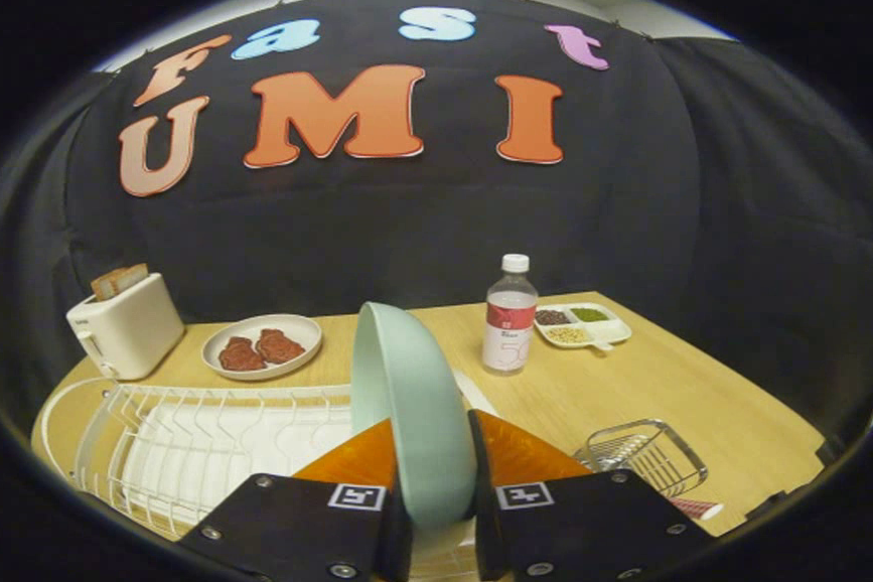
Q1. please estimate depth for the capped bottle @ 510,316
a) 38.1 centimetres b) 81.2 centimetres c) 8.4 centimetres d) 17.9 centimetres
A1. a) 38.1 centimetres

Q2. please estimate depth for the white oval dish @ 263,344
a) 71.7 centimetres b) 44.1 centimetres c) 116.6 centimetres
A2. b) 44.1 centimetres

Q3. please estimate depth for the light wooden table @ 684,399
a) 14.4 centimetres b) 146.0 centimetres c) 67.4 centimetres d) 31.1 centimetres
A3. d) 31.1 centimetres

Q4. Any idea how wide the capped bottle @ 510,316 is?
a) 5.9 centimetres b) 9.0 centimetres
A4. a) 5.9 centimetres

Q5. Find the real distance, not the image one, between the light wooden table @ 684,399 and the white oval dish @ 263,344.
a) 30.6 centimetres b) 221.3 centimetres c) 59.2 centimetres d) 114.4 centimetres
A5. c) 59.2 centimetres

